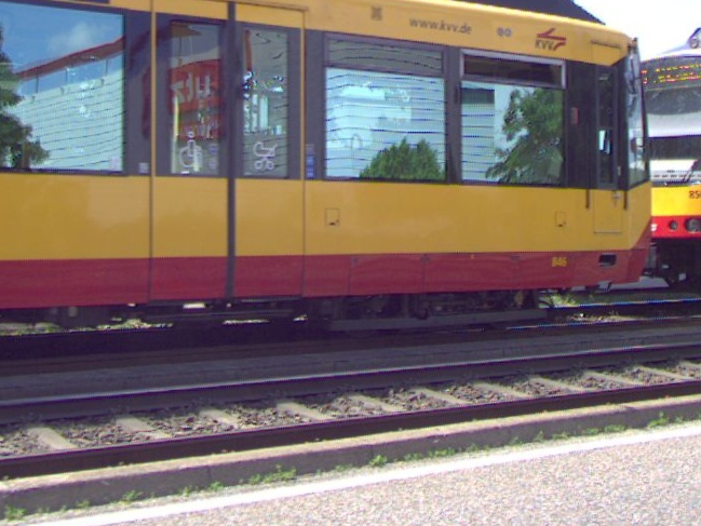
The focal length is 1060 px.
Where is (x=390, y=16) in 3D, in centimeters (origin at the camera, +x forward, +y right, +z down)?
(1032, 38, -231)

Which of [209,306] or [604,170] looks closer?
[209,306]

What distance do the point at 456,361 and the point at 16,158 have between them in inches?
163

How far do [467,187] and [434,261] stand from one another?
0.81m

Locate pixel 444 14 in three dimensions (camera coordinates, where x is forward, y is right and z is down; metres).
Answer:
(10.65, 0.92, -2.39)

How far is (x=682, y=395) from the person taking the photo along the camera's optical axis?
746 centimetres

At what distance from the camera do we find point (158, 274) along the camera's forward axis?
8866 mm

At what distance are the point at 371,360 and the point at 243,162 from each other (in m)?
2.05

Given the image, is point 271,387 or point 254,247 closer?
point 271,387

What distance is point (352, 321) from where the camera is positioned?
12571mm

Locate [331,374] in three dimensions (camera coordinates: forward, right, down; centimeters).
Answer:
(883, -18, 87)

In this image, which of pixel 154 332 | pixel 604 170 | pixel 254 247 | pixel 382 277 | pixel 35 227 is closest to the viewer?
pixel 35 227

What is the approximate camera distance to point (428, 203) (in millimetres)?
10618

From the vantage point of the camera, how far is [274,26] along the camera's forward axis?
9.54 metres

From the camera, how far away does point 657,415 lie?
7.23 metres

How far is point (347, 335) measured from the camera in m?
10.7

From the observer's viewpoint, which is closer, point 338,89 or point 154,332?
point 338,89

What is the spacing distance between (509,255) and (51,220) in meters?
5.00

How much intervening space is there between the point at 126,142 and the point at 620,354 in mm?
5446

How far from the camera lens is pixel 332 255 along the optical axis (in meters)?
9.87

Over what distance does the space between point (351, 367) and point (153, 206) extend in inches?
82.2

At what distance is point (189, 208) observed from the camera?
9.01m

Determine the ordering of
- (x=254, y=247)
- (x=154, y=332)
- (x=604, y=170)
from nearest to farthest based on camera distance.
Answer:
(x=254, y=247) < (x=154, y=332) < (x=604, y=170)
